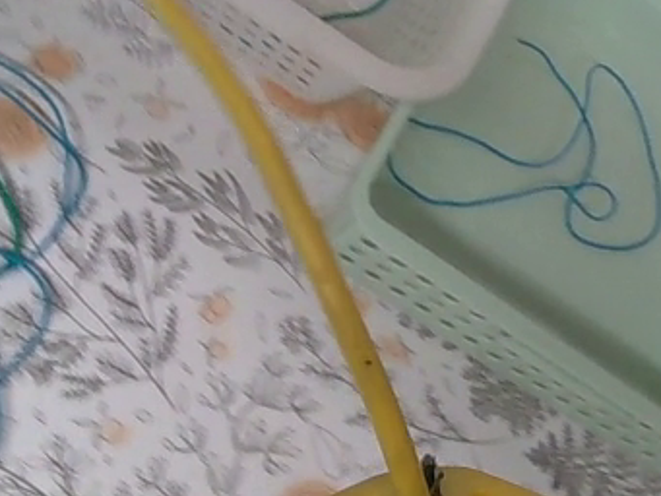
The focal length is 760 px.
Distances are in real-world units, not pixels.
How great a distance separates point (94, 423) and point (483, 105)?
26.6 centimetres

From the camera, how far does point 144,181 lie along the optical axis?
35.8 cm

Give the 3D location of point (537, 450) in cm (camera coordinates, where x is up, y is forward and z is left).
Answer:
(-10.6, 39.1, -10.9)

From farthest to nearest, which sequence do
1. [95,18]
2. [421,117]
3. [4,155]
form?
[421,117] → [95,18] → [4,155]

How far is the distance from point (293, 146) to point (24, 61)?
0.128 meters

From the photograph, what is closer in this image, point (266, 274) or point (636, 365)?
point (266, 274)

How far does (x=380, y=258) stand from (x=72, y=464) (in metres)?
0.150

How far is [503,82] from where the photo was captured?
44.4 cm

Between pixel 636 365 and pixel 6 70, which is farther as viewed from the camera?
pixel 636 365

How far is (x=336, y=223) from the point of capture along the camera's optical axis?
1.144 feet

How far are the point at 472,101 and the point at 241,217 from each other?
15.7 centimetres

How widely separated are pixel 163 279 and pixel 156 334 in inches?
0.96

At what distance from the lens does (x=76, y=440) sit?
0.320 m

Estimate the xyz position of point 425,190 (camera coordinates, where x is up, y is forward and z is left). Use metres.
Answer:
(0.031, 0.406, -0.052)

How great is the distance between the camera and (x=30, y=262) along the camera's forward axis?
33.1 centimetres

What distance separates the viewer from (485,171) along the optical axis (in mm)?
424

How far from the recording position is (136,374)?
13.16 inches

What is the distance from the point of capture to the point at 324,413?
358 mm

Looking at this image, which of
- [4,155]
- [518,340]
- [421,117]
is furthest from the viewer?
[421,117]

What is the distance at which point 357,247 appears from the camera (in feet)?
1.107

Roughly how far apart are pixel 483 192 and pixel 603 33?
16.2cm

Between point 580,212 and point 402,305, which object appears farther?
point 580,212

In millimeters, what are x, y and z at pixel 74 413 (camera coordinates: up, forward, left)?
(-67, 322, 103)
